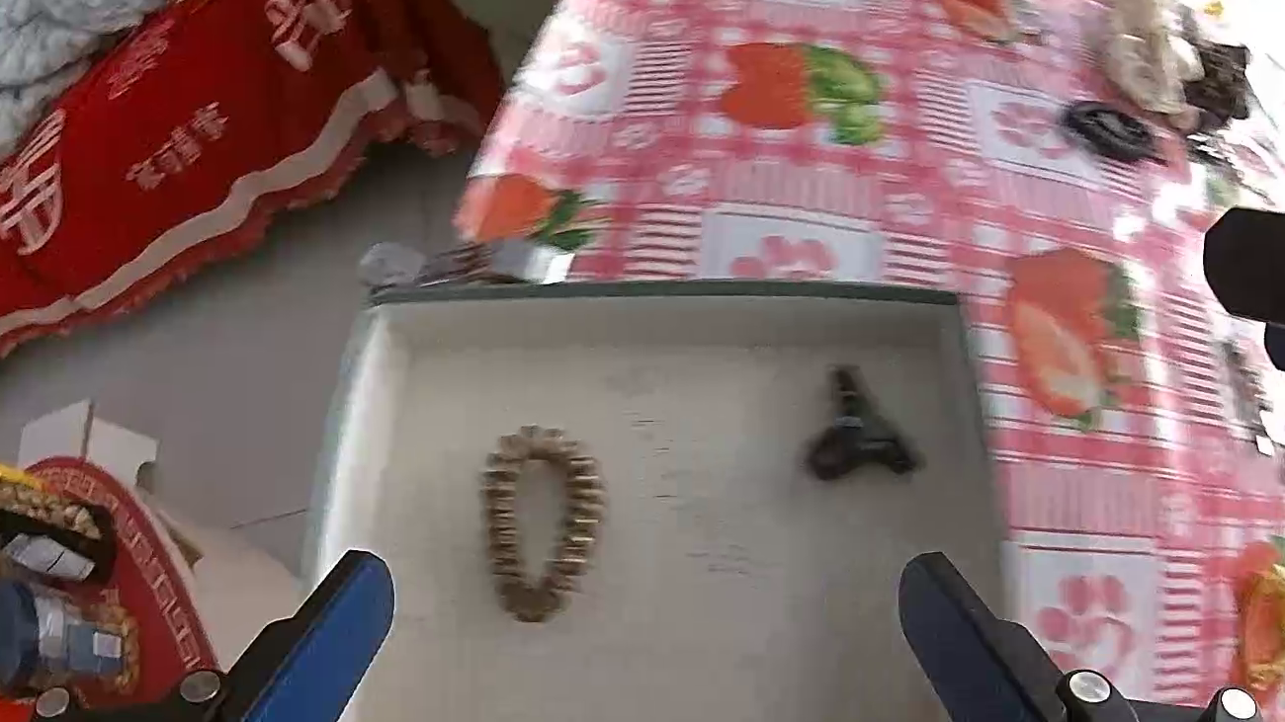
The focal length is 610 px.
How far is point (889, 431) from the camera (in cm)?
18.6
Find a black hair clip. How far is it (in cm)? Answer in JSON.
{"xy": [861, 439], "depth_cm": 18.5}
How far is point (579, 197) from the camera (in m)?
0.263
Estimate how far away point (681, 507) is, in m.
0.193
